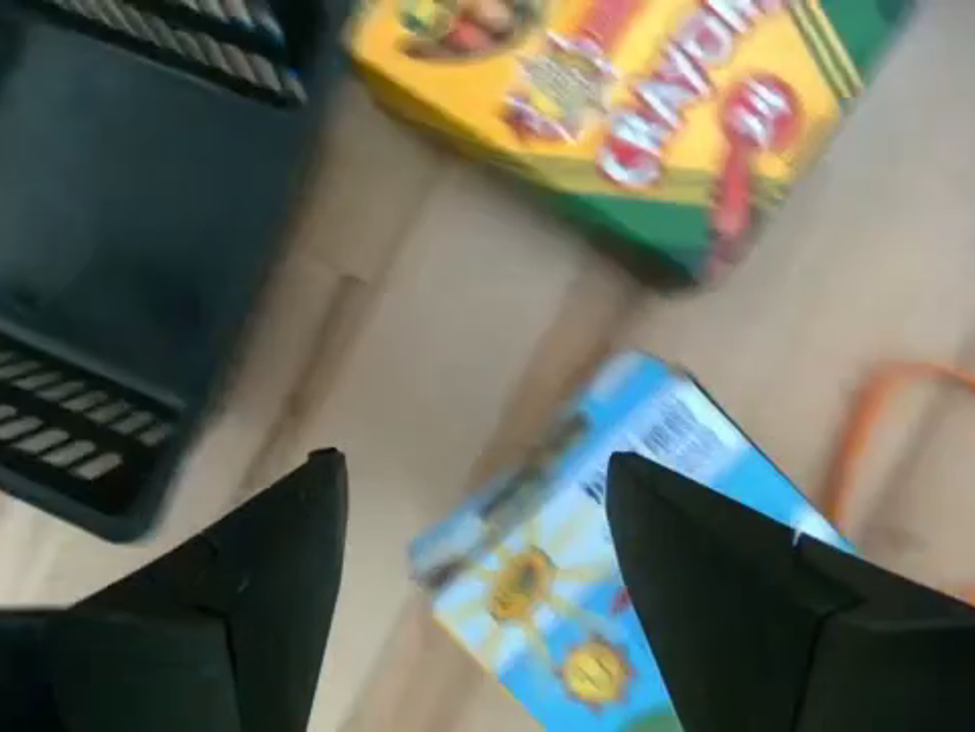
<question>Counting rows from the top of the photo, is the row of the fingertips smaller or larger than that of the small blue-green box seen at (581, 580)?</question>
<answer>smaller</answer>
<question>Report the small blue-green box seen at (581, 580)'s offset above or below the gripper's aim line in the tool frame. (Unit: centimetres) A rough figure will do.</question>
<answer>3 centimetres down</answer>
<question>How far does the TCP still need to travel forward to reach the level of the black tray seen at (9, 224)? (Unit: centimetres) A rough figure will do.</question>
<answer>8 centimetres</answer>
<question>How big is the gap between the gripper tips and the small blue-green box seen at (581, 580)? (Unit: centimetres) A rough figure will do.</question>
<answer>4 centimetres</answer>
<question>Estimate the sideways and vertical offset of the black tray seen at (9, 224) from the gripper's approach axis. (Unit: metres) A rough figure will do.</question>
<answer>0.12 metres to the left, 0.03 metres up</answer>
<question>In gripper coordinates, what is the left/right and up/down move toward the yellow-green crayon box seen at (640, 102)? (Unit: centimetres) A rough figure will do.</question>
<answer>4 centimetres to the right, 6 centimetres up</answer>
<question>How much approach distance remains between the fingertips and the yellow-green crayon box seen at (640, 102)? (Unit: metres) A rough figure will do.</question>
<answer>0.05 metres</answer>
